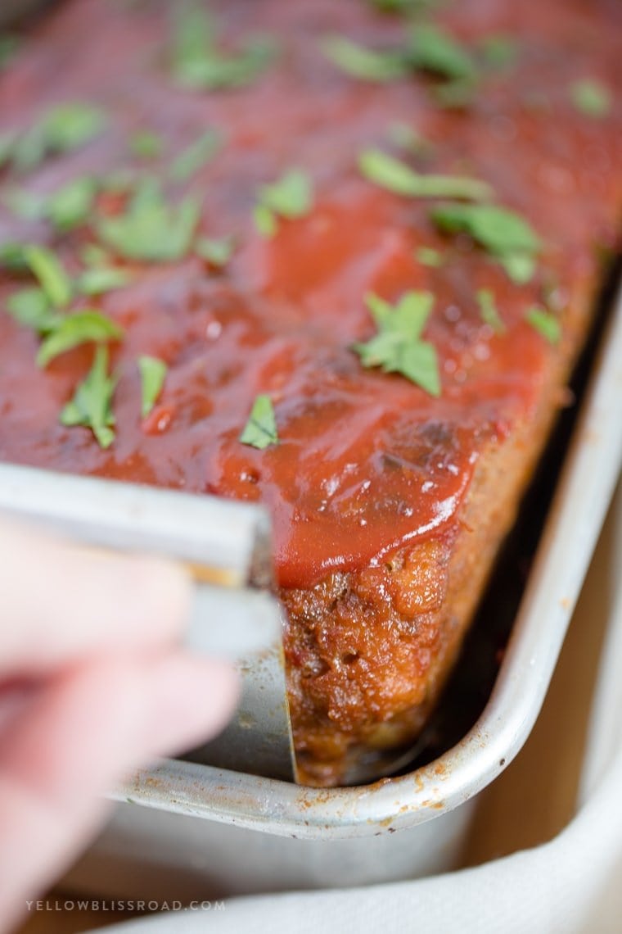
wondering how long the green herb garnish at (416,180) is -> 0.020 metres
Compute the depth of the green herb garnish at (416,180) in camera coordinates. -> 0.217 metres
